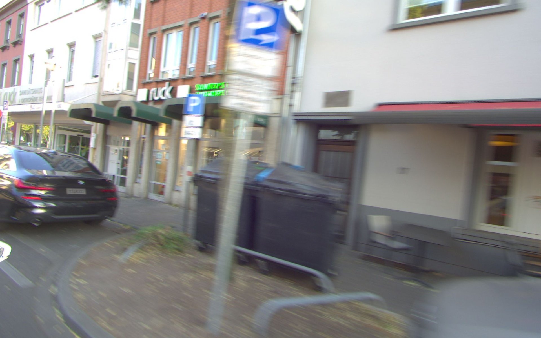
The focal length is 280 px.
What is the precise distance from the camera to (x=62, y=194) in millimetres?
4636

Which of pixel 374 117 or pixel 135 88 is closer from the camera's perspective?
pixel 374 117

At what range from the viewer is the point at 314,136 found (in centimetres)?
673

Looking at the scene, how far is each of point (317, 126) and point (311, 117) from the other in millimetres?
578

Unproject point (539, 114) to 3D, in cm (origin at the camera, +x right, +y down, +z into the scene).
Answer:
(297, -66, 308)

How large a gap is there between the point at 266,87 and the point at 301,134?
14.5 ft

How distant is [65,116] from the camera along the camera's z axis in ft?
40.6

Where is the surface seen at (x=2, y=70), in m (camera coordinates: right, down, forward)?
(-18.13, -6.88, 18.75)

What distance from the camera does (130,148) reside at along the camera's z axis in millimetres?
10242

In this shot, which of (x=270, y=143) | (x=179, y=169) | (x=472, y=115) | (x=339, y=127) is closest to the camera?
(x=472, y=115)

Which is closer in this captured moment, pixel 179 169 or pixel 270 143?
pixel 270 143

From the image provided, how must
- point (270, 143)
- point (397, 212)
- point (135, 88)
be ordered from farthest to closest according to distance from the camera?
point (135, 88) > point (270, 143) > point (397, 212)

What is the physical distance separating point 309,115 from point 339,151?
1078 mm

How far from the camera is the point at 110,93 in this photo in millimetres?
10558

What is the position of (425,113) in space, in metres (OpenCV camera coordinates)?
(2.03, -0.81, 3.68)

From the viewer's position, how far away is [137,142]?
399 inches

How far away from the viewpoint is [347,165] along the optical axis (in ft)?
21.2

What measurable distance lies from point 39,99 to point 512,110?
1579cm

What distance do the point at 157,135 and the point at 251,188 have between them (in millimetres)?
6858

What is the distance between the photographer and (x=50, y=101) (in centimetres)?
1149

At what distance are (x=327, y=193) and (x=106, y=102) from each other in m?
10.4

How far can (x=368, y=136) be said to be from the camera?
590 centimetres

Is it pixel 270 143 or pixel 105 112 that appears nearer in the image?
pixel 270 143
